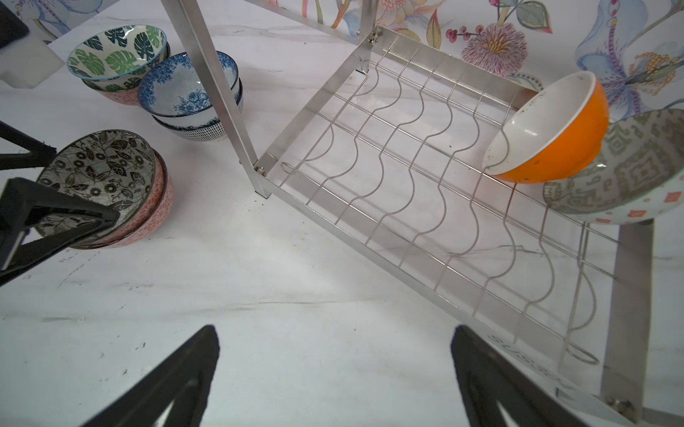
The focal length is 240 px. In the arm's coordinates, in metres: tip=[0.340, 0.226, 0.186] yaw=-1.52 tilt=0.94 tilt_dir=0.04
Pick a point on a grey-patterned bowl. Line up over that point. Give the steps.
Grey-patterned bowl: pixel (103, 169)
Going straight down, the gripper lands at: (331, 338)
Offset right in the picture ≈ -0.252 m
Offset up in the picture ≈ 0.150 m
Picture right, in the arm's axes = (cos(yaw), sin(yaw)) = (cos(-1.52), sin(-1.52)) = (0.051, -0.999)
Picture up, in the arm's axes = (-sin(yaw), cos(yaw)) = (0.999, 0.051)
Move = offset right · picture right + offset up · picture up = -0.252 · (0.051, -0.999) + 0.150 · (0.999, 0.051) = (0.137, 0.259) m
Target = tip + move = (0.340, 0.226) + (0.137, 0.259) = (0.477, 0.485) m
Length of the move = √(0.137² + 0.259²) = 0.293 m
Lined up to begin with (within 0.02 m)? 0.293 ≥ 0.02, so no
